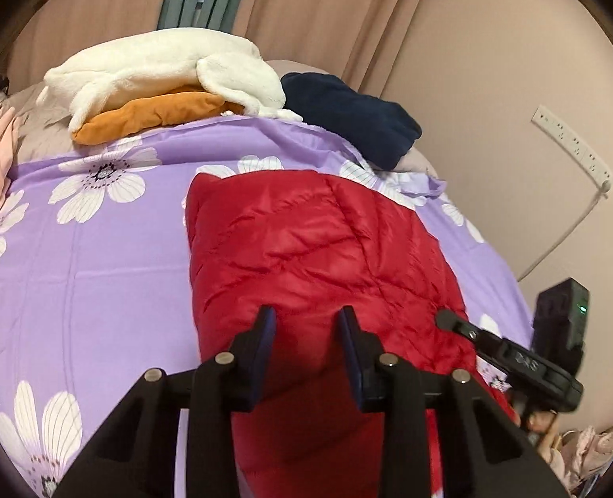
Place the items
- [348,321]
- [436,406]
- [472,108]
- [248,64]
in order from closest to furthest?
[436,406] → [348,321] → [248,64] → [472,108]

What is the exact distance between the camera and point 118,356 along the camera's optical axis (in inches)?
6.49

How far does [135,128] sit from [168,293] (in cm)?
30.7

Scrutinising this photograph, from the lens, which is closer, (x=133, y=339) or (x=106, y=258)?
(x=133, y=339)

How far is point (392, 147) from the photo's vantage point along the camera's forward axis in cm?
45.8

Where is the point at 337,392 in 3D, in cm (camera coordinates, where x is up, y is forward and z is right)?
(-6.4, 9.6, 1.4)

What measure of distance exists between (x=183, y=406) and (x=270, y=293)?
0.228 ft

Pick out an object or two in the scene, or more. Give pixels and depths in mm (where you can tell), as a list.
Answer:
- white fleece [160, 72]: 289 mm
- red quilted puffer jacket [311, 246]
- power strip [573, 147]
- purple flowered bedsheet [93, 262]
- orange garment [152, 115]: 312 mm
- navy garment [350, 111]: 449 mm

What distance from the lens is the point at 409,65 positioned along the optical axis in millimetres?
988

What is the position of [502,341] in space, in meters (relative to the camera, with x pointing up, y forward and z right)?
(-0.067, 0.126, 0.143)

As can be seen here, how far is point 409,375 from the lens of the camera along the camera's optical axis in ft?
0.211

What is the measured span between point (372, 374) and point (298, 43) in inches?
51.52

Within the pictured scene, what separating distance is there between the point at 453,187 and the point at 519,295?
0.714 metres

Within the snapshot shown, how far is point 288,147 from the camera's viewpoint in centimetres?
43.2

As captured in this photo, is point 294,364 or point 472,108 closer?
point 294,364

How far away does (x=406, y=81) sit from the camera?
3.436ft

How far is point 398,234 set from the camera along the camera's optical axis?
0.573 feet

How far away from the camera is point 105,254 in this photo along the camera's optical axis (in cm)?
23.0
